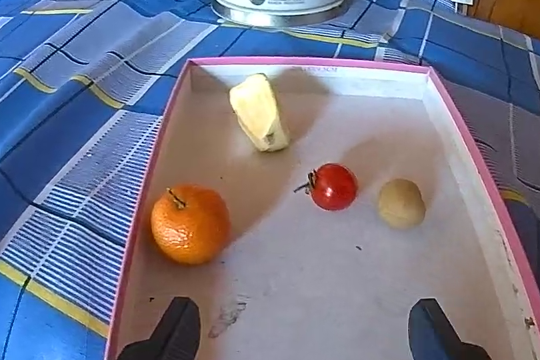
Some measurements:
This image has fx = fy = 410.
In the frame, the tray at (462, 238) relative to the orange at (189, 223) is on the right.
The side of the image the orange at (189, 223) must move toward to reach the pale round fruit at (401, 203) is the right.
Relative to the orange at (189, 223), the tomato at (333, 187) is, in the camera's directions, 3 inches right, 1 inch up and 1 inch forward.
